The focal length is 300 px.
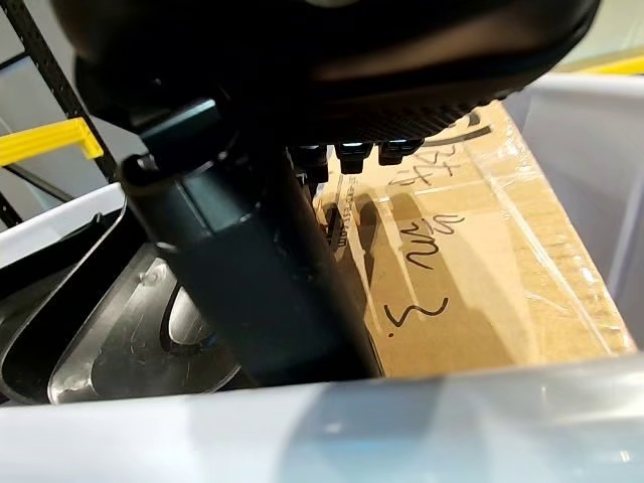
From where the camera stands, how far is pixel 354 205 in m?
0.165

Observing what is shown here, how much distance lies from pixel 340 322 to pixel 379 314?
56 mm

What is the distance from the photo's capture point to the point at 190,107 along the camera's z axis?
5.2cm

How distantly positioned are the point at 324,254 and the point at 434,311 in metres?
0.069

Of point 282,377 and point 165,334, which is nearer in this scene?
point 282,377

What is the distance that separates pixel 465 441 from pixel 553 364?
0.071 feet

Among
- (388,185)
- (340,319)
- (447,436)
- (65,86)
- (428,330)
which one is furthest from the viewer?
(65,86)

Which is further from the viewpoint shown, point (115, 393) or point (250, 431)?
point (115, 393)

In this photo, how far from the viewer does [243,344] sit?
0.225 feet

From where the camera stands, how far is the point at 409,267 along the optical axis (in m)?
0.131

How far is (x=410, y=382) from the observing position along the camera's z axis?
55 mm

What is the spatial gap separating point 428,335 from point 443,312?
0.037 ft

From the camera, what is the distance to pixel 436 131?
74 mm

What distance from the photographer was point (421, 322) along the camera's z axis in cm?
11.6

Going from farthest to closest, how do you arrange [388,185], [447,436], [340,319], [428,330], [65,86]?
[65,86], [388,185], [428,330], [340,319], [447,436]

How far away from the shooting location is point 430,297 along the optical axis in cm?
12.1

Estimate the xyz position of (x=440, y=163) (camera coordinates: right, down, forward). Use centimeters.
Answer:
(6.8, -4.9, 17.2)

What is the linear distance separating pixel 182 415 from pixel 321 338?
31 mm

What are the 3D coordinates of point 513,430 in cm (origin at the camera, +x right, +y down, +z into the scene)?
(3.0, 2.8, 4.7)

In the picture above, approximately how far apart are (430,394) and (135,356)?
0.587 ft

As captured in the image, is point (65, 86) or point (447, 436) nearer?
point (447, 436)

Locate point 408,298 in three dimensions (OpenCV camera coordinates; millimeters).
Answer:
(36, 20, 123)

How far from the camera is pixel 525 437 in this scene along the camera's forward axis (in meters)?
0.046
